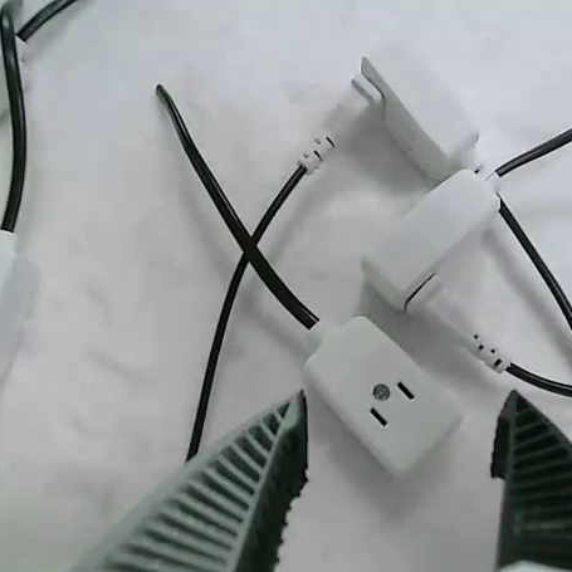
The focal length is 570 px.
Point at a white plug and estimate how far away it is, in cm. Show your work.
Location: (458, 210)
Edges: (377, 290), (485, 182)
Apparent size = sqrt((485 - 377)^2 + (290 - 182)^2) = 153 px
Physical size: about 5.1 cm
Depth = focal length * physical size / apparent size = 570 * 5.1 / 153 = 19.0 cm
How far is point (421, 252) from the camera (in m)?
0.19
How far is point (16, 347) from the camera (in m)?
0.21
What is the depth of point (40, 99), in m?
0.23
